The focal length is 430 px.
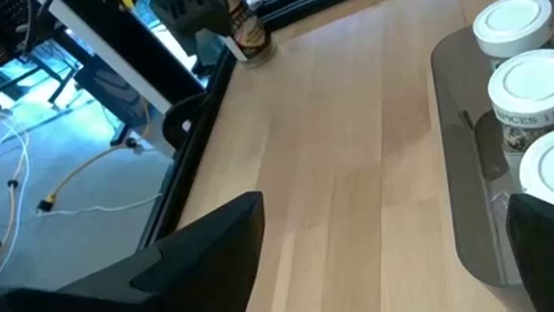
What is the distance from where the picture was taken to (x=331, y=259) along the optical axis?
0.344 m

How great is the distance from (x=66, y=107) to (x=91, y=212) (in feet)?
5.704

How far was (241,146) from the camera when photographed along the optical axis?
20.30 inches

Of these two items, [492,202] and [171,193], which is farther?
[171,193]

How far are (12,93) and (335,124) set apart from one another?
15.718 ft

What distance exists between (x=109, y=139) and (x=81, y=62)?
0.551m

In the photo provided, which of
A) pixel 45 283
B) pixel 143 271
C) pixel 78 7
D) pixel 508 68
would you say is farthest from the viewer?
pixel 45 283

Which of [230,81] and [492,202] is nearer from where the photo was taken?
[492,202]

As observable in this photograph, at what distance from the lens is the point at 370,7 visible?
1.792 feet

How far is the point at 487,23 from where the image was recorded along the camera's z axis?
0.241m

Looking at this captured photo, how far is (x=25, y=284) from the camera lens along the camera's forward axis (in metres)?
2.455

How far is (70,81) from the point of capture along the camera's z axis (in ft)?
13.000

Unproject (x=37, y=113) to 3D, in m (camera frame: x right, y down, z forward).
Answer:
(-2.231, -0.412, 4.334)

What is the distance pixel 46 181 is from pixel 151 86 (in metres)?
2.172

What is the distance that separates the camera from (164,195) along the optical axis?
0.506 m

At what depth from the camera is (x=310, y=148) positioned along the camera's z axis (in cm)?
44.2

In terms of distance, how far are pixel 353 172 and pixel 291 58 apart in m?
0.245

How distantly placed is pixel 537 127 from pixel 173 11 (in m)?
0.355

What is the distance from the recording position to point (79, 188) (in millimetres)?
2842

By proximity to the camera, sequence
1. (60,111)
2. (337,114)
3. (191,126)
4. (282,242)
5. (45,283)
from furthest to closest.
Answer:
(60,111) > (45,283) > (191,126) > (337,114) > (282,242)

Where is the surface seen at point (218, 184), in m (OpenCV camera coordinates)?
(-0.063, 0.031, 0.494)

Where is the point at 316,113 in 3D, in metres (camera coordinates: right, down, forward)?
(0.045, -0.048, 0.473)

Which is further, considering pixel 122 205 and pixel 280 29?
pixel 122 205
